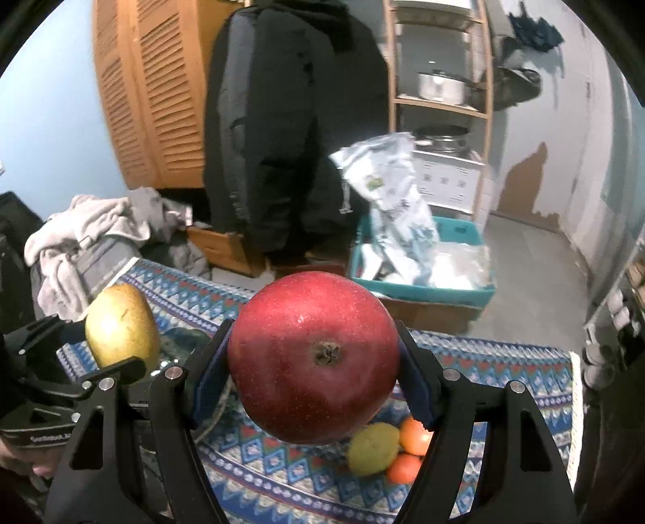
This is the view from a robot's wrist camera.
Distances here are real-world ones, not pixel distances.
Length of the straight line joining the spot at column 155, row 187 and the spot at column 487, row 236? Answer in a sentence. The actual distance between the spot at column 155, row 187 and the spot at column 487, row 236 is close to 1.722 meters.
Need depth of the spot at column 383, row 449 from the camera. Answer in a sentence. Seen from the camera, the spot at column 383, row 449 lies at a depth of 0.223 meters.
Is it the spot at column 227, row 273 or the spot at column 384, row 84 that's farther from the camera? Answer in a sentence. In terms of distance to the camera, between the spot at column 227, row 273 and the spot at column 384, row 84 the larger belongs to the spot at column 227, row 273.
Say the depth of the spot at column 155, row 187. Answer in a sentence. The camera depth at the spot at column 155, row 187 is 0.921 meters.
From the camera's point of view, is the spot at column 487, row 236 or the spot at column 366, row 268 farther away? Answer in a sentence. Of the spot at column 366, row 268 and the spot at column 487, row 236, the one sitting further away is the spot at column 487, row 236.
